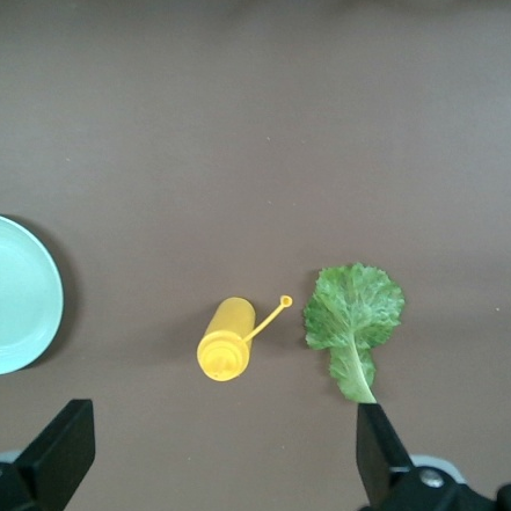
<question>From the camera's perspective, should a hand pushing the green lettuce leaf sideways toward the gripper start on its right or left side?</question>
<answer>right</answer>
<question>Suppose the green lettuce leaf is centered in the frame; which way should the camera turn to center the yellow squeeze bottle located at (224, 351) instead, right or left?</question>
<answer>left</answer>
